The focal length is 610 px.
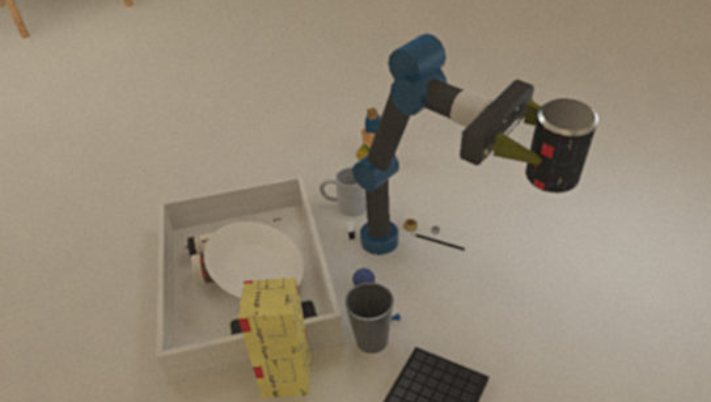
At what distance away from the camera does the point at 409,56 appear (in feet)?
2.868

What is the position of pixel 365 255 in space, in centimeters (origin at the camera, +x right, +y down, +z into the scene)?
(2.1, 11.0, 121.1)

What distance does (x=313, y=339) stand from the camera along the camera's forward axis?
1023 mm

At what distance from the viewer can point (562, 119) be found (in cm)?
76.9

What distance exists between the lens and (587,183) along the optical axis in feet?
4.392

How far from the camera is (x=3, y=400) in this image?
1.005 m

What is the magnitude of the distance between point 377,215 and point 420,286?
0.511 feet

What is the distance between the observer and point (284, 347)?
35.19 inches

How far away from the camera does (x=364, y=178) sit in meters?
1.102

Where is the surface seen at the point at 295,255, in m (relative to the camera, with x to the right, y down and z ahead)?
(-0.114, 0.105, 1.158)

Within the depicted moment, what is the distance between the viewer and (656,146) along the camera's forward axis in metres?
1.429

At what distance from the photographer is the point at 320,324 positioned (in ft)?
3.287

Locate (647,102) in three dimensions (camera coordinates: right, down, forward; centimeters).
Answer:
(75.0, -25.2, 157.4)

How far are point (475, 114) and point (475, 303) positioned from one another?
39.8 cm
